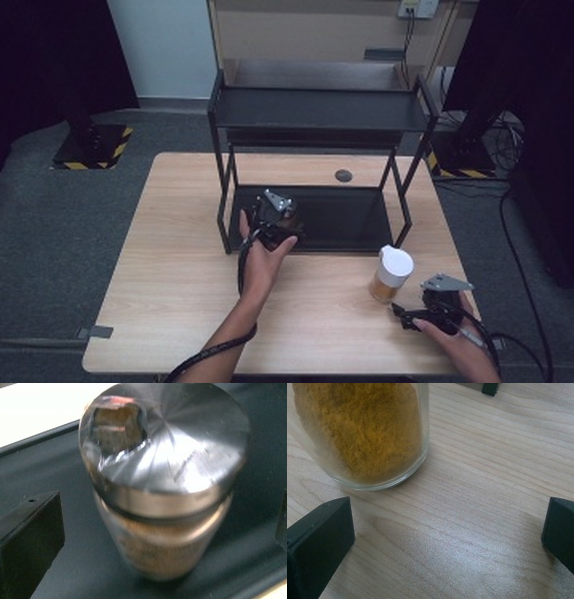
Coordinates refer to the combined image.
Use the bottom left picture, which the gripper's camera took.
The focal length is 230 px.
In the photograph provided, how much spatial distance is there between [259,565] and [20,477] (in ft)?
0.74

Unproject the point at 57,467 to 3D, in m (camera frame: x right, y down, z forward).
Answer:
(-0.087, -0.023, 0.231)

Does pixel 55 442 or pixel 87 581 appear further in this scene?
pixel 55 442

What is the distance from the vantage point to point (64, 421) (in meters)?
0.27

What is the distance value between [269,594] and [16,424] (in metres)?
0.31

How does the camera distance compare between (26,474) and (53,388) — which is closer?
(26,474)

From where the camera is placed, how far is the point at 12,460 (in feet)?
0.78

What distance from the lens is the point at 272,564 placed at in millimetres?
163

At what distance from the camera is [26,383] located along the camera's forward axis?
0.32 m

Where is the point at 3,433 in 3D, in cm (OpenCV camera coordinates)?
(-16.5, -6.8, 26.7)

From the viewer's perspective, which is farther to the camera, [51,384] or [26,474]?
[51,384]

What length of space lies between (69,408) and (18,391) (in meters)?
0.09

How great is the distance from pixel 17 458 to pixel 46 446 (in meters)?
0.03

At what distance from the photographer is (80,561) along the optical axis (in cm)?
18.2

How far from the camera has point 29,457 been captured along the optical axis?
0.786ft

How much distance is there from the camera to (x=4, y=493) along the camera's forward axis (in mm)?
219

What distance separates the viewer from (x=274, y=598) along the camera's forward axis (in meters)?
0.16
